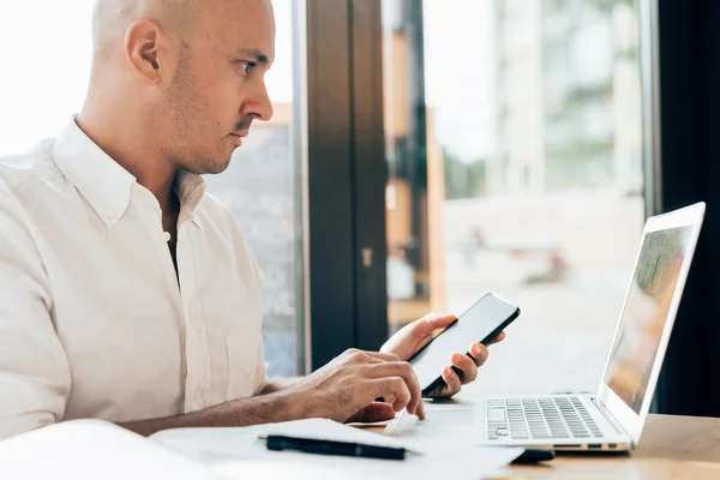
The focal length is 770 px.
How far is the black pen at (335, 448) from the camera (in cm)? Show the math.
Edges: (265, 441), (406, 455)
Actual span across the view ≈ 14.0 cm
Span in pixels = √((406 - 265)² + (455 - 441)²) = 142 px
Depth = focal length · actual span / span in pixels = 770 · 14.0 / 142 = 75.9 cm
